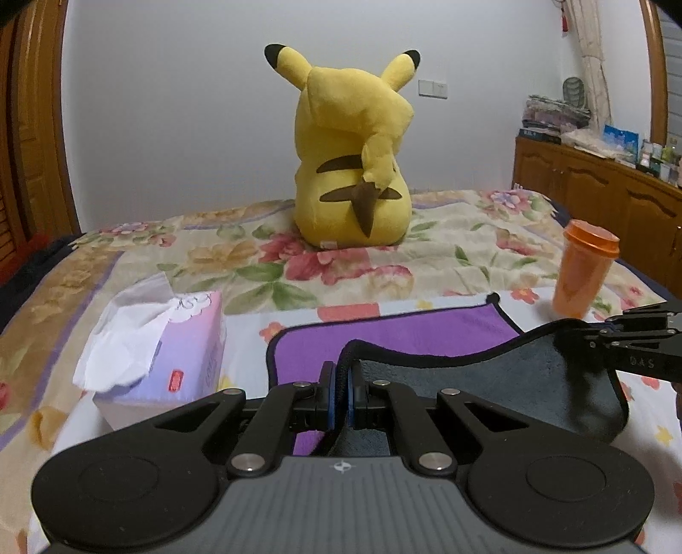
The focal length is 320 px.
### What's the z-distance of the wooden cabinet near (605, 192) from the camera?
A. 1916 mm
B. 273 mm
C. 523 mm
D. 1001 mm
D. 1001 mm

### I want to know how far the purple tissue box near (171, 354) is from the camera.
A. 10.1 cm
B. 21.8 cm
B. 21.8 cm

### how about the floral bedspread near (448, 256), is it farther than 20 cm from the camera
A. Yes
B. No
A. Yes

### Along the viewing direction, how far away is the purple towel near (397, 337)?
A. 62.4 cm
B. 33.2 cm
B. 33.2 cm

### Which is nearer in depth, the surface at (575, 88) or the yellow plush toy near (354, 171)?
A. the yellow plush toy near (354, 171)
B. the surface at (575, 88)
A. the yellow plush toy near (354, 171)

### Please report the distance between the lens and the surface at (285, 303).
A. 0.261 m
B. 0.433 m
B. 0.433 m

